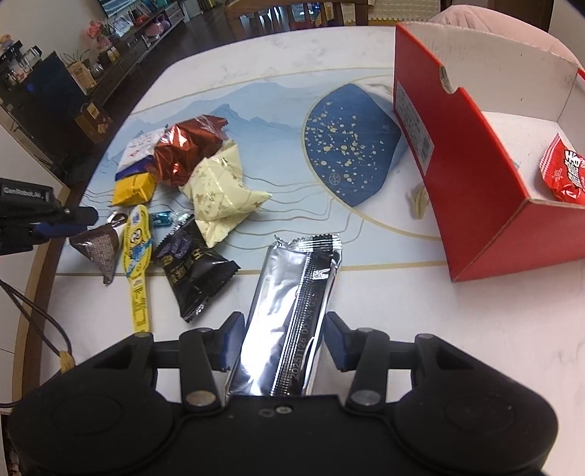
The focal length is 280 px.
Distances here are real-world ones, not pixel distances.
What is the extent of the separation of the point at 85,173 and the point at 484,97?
2192 millimetres

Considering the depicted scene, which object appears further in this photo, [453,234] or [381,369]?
[453,234]

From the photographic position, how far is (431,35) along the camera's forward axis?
0.633ft

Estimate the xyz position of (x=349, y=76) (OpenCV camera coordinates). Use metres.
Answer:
(0.077, -0.215, 0.325)

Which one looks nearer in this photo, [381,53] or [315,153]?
[315,153]

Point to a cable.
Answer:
[51, 320]

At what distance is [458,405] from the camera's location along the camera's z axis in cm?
4.7

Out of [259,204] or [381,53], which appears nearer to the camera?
[259,204]

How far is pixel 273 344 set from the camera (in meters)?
0.124

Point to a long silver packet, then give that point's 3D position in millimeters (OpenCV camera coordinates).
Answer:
(291, 320), at (-1, 39, 130)

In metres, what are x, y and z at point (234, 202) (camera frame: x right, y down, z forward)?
(-0.044, -0.027, 0.209)

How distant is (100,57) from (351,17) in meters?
2.394

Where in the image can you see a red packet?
(567, 176)

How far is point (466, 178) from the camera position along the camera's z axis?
0.488 ft

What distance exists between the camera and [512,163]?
0.100 m

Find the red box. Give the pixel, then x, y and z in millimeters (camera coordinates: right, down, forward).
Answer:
(475, 192), at (108, -28, 138)

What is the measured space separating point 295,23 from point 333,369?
2.669m

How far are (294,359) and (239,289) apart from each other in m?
0.103

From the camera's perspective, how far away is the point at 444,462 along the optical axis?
3.2cm

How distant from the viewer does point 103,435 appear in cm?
3.5

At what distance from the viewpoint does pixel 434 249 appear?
20.0 cm
